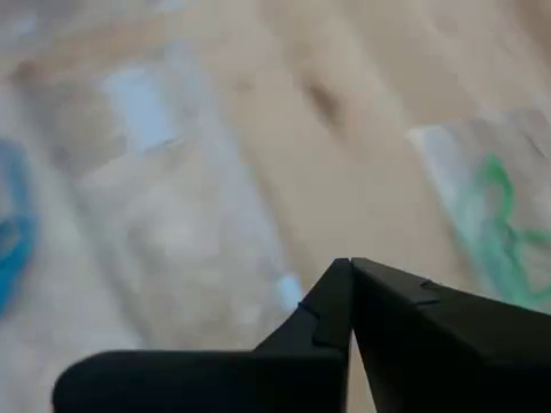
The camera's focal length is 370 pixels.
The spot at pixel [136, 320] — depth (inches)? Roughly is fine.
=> Approximately 7 inches.
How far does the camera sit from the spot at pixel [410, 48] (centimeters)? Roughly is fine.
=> Approximately 21 centimeters.
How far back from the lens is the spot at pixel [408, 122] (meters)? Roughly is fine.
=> Approximately 0.20 meters.
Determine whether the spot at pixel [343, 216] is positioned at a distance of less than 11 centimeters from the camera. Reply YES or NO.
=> NO.
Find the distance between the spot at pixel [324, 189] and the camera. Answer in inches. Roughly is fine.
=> Approximately 8 inches.
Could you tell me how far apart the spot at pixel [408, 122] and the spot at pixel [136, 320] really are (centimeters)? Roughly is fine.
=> Approximately 17 centimeters.
